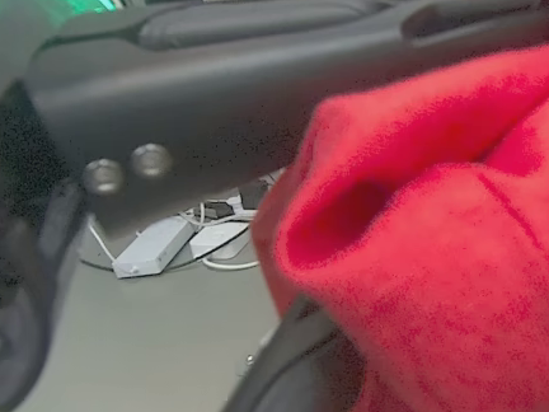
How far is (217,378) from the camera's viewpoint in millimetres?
978

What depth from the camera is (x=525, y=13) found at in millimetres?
84

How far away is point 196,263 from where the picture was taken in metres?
1.335

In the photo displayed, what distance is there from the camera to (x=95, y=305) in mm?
1281
